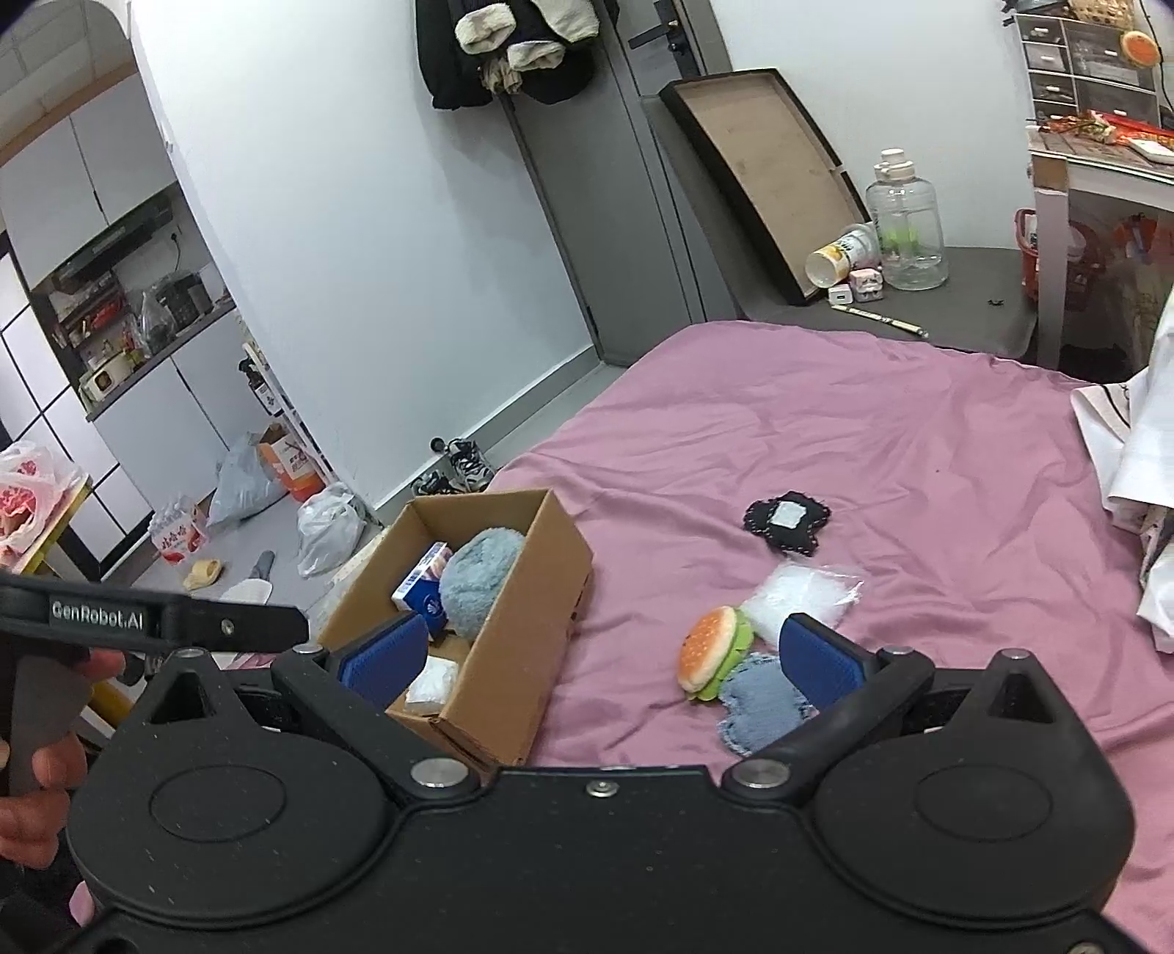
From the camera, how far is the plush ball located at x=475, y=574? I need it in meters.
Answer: 0.398 m or so.
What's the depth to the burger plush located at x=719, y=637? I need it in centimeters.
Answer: 32.2 cm from the camera.
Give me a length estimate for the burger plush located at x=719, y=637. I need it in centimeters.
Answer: Around 6.0 cm, longest side.
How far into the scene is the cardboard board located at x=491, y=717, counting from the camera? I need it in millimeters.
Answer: 306 mm.
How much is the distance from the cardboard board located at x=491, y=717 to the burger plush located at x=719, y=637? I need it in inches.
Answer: That's roughly 5.8 in.
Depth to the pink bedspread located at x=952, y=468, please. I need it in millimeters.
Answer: About 394 mm.
